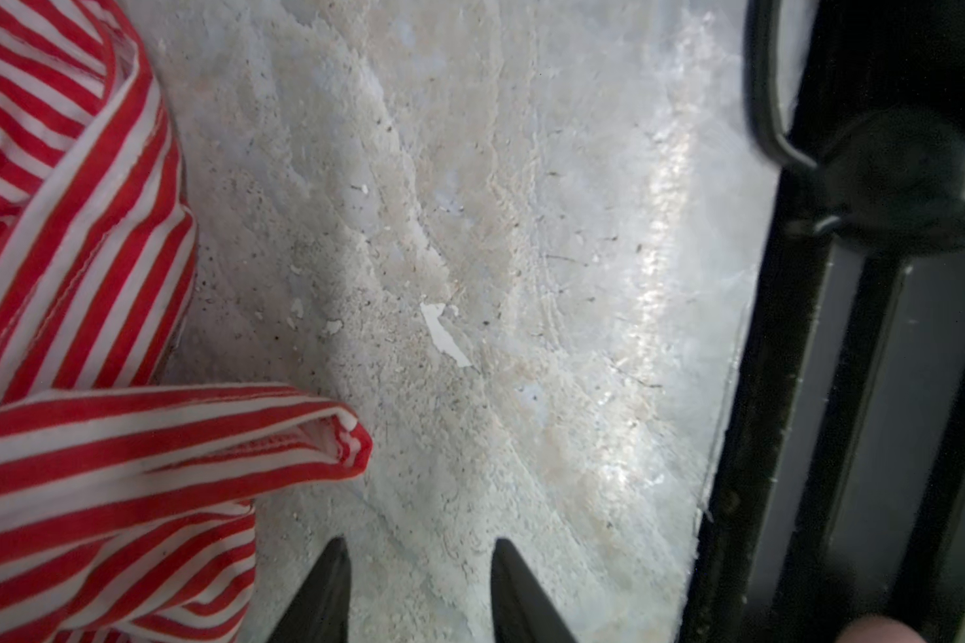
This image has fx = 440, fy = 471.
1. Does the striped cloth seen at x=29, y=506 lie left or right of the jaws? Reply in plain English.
In this image, the striped cloth sits on the gripper's left.
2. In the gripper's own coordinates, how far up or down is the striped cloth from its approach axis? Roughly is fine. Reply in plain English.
Seen from the wrist camera, the striped cloth sits off the gripper axis vertically, at 2 centimeters up.
